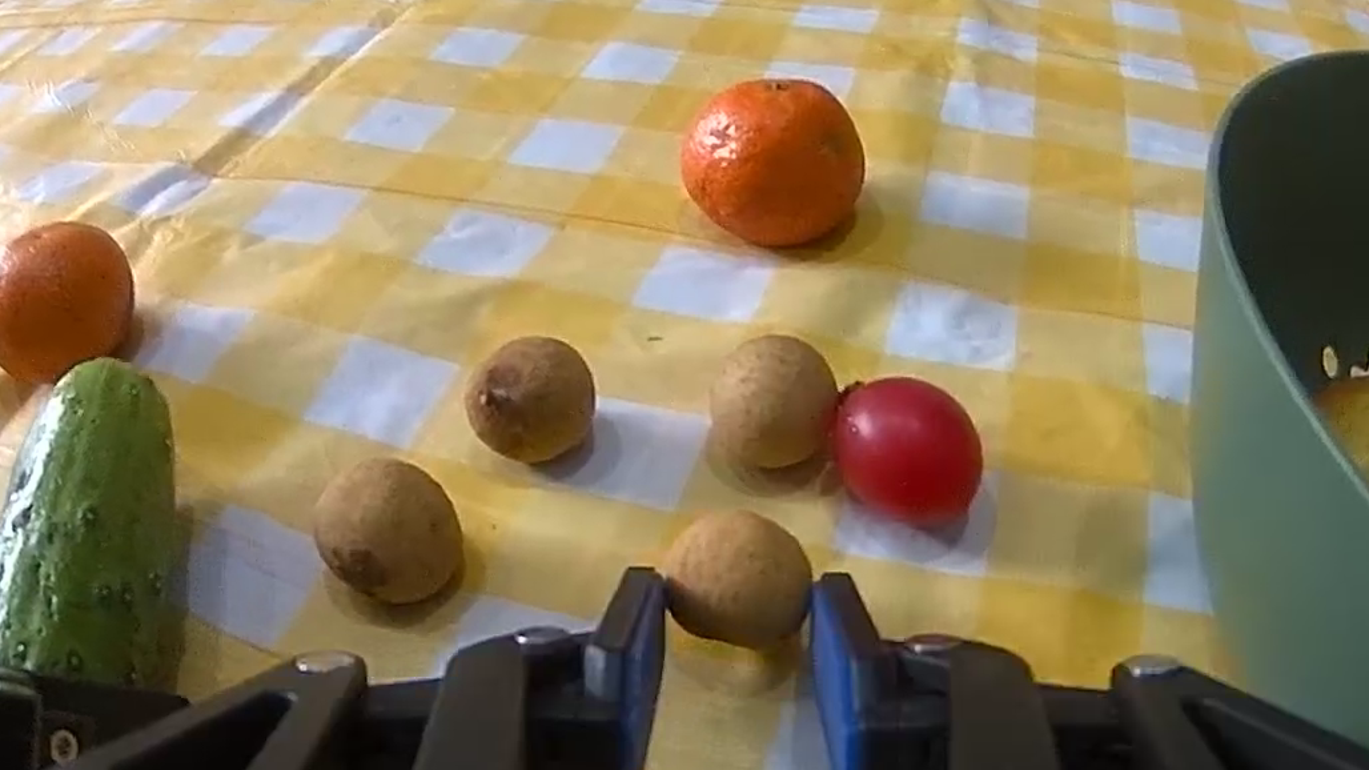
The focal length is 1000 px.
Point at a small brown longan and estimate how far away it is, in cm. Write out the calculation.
Location: (738, 578)
Endpoints: (720, 643), (751, 512)
Apparent span = √((751 - 720)² + (643 - 512)²) = 135 px
Physical span ≈ 2.0 cm
Depth = focal length × physical span / apparent span = 1000 × 2.0 / 135 = 14.8 cm
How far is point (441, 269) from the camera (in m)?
0.251
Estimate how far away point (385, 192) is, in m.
0.280
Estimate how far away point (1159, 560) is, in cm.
18.3
